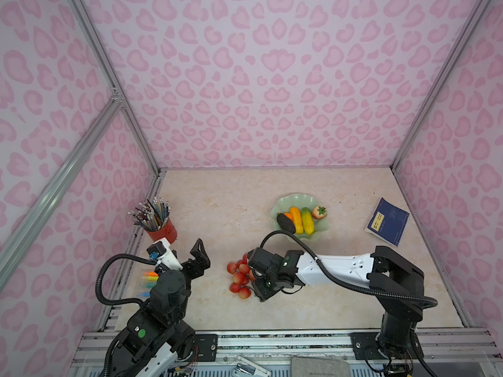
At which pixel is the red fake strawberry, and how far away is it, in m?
(319, 212), 0.964 m
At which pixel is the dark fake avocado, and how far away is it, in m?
(283, 220), 0.965 m
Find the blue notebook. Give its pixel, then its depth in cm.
(388, 221), 102.5 cm
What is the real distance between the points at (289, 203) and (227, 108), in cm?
46.8
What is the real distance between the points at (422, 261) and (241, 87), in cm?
94.6
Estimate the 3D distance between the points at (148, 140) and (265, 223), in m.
0.654
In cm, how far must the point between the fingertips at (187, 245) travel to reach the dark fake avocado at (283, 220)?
38.3
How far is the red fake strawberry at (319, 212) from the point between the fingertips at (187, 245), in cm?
50.4
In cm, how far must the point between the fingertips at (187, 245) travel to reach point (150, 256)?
15.5
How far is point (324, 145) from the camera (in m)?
1.174
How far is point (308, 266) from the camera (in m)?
0.576
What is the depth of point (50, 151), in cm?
67.3
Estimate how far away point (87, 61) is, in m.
0.804
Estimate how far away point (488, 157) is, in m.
0.773
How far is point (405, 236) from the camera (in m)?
0.991
